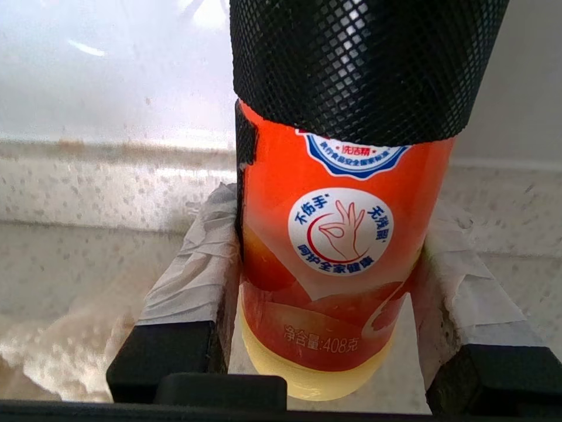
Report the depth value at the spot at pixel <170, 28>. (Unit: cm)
It's roughly 14.4 cm from the lens.
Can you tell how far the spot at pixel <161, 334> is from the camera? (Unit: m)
I'd estimate 0.084 m.
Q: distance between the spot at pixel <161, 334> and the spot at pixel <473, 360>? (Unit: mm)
Close to 68 mm.
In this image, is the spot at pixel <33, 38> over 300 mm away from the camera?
No.
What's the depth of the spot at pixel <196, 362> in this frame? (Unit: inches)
It's roughly 3.1 in from the lens.
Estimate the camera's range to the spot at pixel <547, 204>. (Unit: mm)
The depth is 167 mm.
